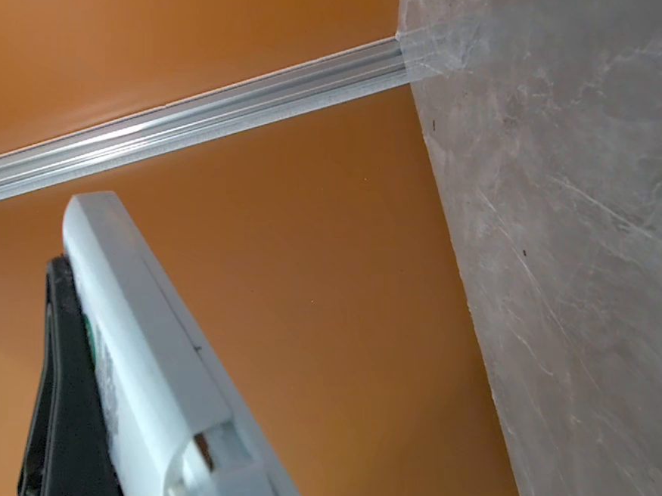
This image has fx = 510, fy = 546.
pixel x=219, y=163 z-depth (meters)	0.672
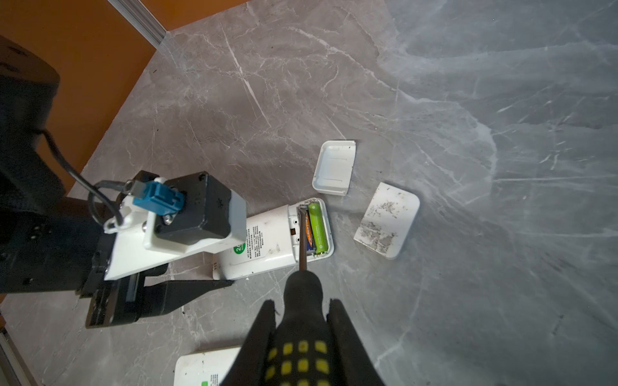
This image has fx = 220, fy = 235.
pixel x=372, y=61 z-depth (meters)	0.268
